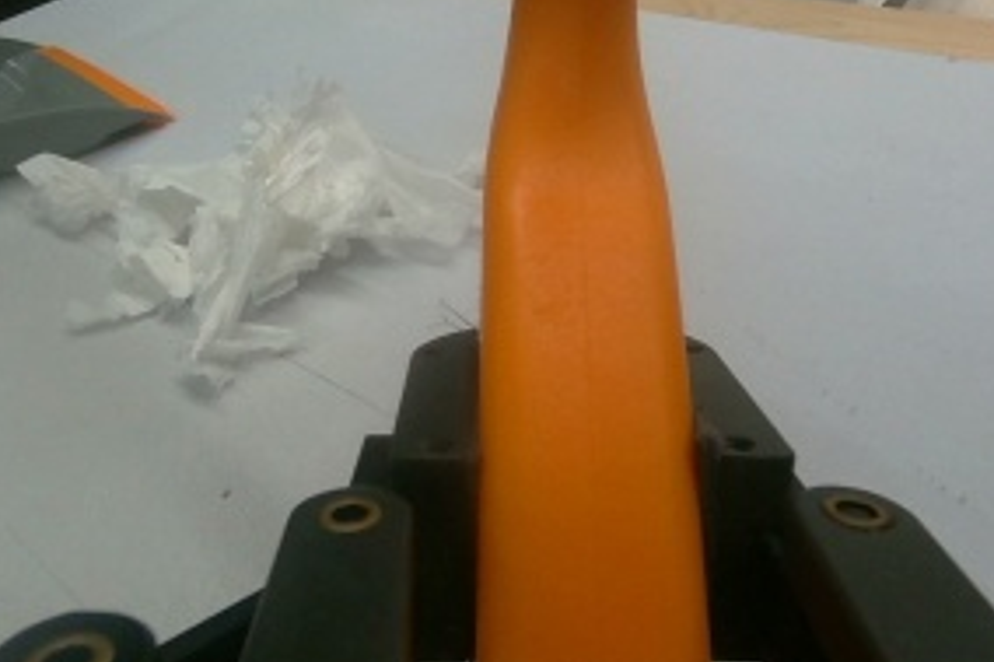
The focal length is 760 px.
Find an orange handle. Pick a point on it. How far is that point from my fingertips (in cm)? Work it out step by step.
Where the fingertips would meet: pixel (549, 393), depth ≈ 11.2 cm
Orange handle: pixel (589, 649), depth ≈ 6.8 cm
Forward = object depth - fingertip depth = 6.8 - 11.2 = -4.4 cm
Right of the fingertips ≈ 0.0 cm
Down from the fingertips ≈ 2.0 cm
Distance = √(forward² + right² + down²) = √((-4.4)² + 0.0² + 2.0²) = 4.8 cm
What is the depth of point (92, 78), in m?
0.42
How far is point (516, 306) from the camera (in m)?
0.08
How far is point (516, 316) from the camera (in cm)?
8.2
